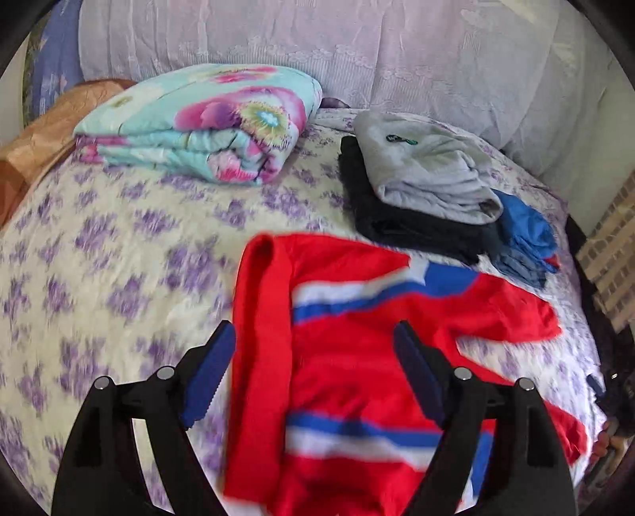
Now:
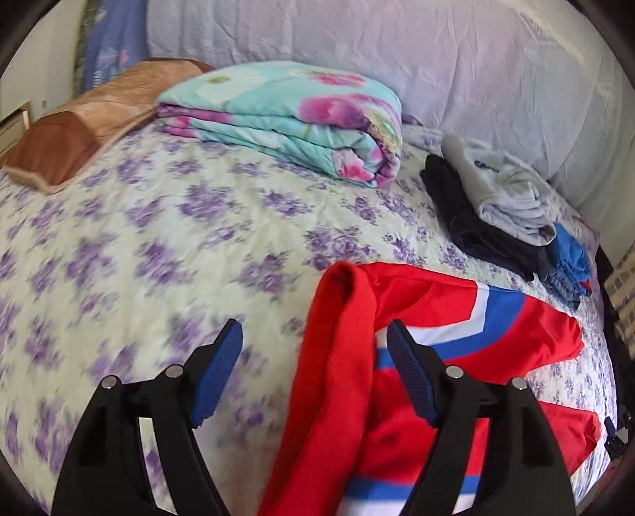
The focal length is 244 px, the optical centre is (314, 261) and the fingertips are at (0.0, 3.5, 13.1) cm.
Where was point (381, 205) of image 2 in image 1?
[259, 205]
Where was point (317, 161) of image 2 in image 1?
[196, 170]
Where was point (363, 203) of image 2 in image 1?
[237, 207]
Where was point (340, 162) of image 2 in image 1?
[216, 166]
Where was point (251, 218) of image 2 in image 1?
[123, 244]
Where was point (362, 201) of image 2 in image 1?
[236, 205]
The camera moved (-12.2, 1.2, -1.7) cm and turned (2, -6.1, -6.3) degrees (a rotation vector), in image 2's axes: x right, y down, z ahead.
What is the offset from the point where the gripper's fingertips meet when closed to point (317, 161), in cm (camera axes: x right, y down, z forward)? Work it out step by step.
Match in image 1: (196, 170)
Lens distortion: too large to triangulate
Estimated depth ≈ 33.2 cm
Right of the camera ≈ 0.4 cm
Down from the camera ≈ -14.4 cm
From the fingertips = (right, down, depth) − fingertips = (0.4, -14.4, 33.2) − (0.0, 3.5, 13.1) = (0.4, -17.9, 20.1) cm
Between the fingers? no
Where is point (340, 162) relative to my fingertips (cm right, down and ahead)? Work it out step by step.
Match in image 1: (216, 166)
Lens distortion: too large to triangulate
Estimated depth ≈ 32.3 cm
Right of the camera ≈ 3.7 cm
Down from the camera ≈ -13.9 cm
From the fingertips = (right, down, depth) − fingertips = (3.7, -13.9, 32.3) − (0.0, 3.5, 13.1) = (3.7, -17.4, 19.2) cm
Between the fingers? no
